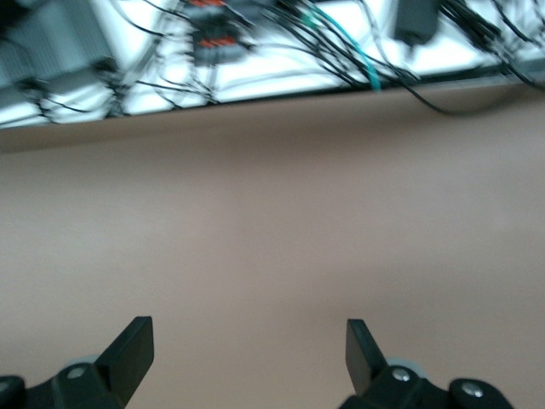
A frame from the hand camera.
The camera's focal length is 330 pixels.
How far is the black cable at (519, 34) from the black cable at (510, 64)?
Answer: roughly 5.0 cm
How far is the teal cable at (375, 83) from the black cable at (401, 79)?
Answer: roughly 4.6 cm
